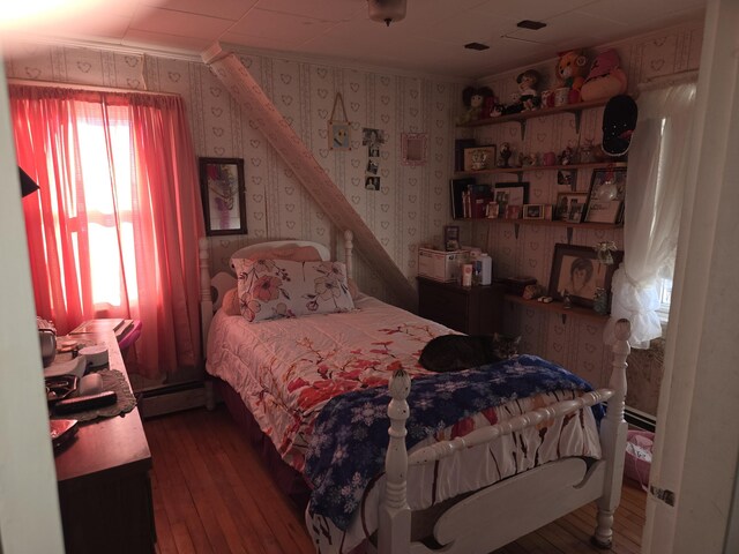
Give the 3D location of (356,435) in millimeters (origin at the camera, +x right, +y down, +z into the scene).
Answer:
(-44, 522, 1640)

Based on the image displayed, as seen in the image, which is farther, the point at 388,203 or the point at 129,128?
the point at 388,203

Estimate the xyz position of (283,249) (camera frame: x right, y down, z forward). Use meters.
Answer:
(-0.59, -0.19, 3.45)

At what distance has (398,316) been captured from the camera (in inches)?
122

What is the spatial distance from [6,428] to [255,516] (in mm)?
2112

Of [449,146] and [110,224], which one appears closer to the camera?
[110,224]

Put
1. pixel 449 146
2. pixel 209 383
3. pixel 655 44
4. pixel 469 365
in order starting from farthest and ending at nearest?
pixel 449 146 > pixel 209 383 > pixel 655 44 > pixel 469 365

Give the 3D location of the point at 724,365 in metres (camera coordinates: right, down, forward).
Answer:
(0.45, 0.11, 0.63)

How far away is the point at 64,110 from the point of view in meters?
2.76

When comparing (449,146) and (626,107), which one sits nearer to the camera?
(626,107)

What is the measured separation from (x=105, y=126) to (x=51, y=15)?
2.06 feet

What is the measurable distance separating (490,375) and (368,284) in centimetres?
212

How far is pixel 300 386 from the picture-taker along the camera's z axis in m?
2.11

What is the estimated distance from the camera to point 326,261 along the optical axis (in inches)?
138

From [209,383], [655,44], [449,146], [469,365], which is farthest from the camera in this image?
[449,146]

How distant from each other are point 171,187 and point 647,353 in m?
3.04

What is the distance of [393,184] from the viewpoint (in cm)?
377

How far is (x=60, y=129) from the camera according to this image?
275cm

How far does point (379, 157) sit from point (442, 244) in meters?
0.93

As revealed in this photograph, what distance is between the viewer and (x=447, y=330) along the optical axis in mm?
2863

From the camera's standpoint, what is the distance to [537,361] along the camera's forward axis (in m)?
2.19

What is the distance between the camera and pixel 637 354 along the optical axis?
3.01 metres

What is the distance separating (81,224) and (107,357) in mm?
1278
